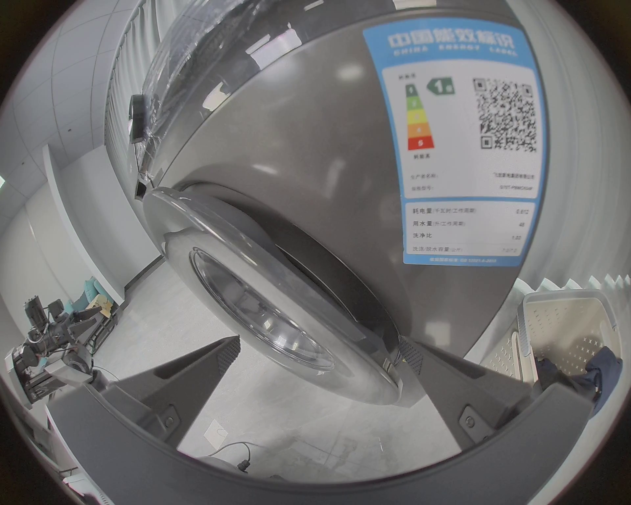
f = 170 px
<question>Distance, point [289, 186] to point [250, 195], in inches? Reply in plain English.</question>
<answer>In the real scene, point [289, 186] and point [250, 195] are separated by 1.4 in, point to point.</answer>
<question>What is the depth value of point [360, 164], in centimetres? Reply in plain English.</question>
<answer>From the viewpoint of this photo, point [360, 164] is 6.9 cm away.</answer>
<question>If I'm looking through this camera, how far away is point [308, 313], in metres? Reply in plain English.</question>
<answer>Point [308, 313] is at a depth of 0.085 m.</answer>
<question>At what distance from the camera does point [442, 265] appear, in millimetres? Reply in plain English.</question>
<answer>From where the picture was taken, point [442, 265] is about 78 mm away.</answer>
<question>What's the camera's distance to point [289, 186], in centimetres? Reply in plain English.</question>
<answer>The depth of point [289, 186] is 9.3 cm.</answer>
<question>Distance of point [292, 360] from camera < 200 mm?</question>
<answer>no</answer>
